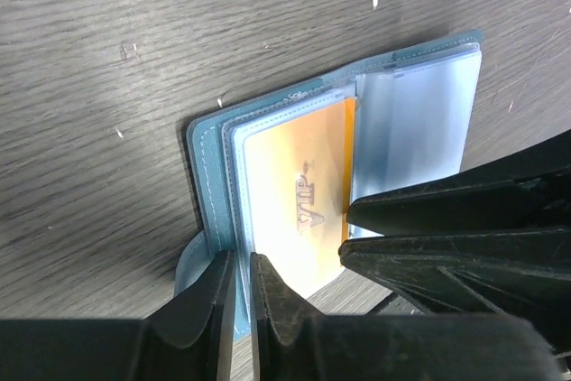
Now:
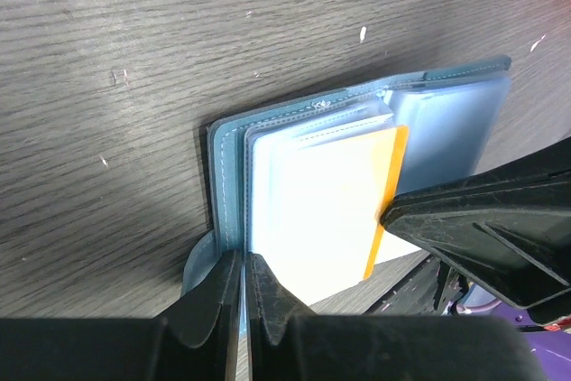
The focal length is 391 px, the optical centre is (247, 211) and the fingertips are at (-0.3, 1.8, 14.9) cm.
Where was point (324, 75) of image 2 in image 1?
[336, 44]
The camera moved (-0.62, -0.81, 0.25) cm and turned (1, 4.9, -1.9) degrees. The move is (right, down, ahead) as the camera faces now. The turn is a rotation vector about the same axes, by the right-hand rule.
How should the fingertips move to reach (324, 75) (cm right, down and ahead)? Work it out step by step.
In image 1: (336, 44)
Lens distortion: small
Corrected for the turn = (336, 44) rotated by (-1, -4.9, 1.9) degrees = (306, 57)
Parallax in x = 306 - 324 = -18 px
Pixels from centre = 306 - 247 = 59 px
Depth = (focal length · move right - pixels from centre · move ahead) / parallax = (391 · (-0.62) - 59 · 0.25) / (-18) = (-242.42 - 14.75) / (-18) = -257.17 / (-18) = 14.3 cm
Right of the camera = (x - centre x) · depth / focal length = (324 - 247) · 14.3 / 391 = 2.8 cm
Down from the camera = (y - centre y) · depth / focal length = (75 - 211) · 14.3 / 391 = -5.0 cm
Offset = (right, down, depth) - fingertips = (2.8, -5.0, 14.3) - (-0.3, 1.8, 14.9) = (3.1, -6.8, -0.6) cm
Between the fingers? no
